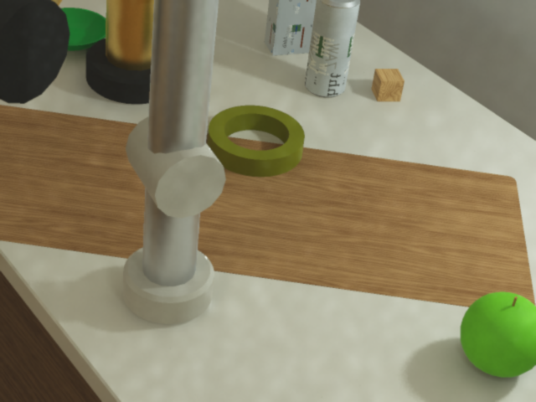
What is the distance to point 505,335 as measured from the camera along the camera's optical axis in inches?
36.33

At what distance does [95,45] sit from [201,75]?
1.648ft

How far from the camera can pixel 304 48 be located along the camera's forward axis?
4.614 feet

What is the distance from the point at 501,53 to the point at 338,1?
1.181 ft

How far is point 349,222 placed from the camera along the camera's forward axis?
1129mm

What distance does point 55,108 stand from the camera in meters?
1.25

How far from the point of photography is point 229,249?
107.4cm

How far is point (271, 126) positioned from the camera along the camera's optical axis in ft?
4.07

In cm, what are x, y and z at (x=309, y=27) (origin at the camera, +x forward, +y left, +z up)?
(138.8, -5.5, 23.2)

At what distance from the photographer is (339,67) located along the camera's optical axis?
4.262 feet

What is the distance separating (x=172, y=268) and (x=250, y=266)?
12.2cm

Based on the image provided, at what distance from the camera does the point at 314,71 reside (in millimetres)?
1308

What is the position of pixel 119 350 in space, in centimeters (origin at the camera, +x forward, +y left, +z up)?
(94.7, 13.5, -13.6)

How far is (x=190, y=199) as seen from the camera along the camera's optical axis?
898 millimetres

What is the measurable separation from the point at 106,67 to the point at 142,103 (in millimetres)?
62

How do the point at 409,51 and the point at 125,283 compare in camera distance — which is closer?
the point at 125,283

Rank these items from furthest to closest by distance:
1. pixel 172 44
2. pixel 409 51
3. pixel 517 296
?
pixel 409 51 → pixel 517 296 → pixel 172 44

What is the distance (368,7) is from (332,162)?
22.37 inches

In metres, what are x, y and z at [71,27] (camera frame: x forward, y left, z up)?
(1.396, 0.264, 0.234)

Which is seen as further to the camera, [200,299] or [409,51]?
[409,51]

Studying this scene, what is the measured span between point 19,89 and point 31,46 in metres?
0.04

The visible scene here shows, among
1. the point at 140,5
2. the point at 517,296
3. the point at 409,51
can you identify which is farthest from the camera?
the point at 409,51
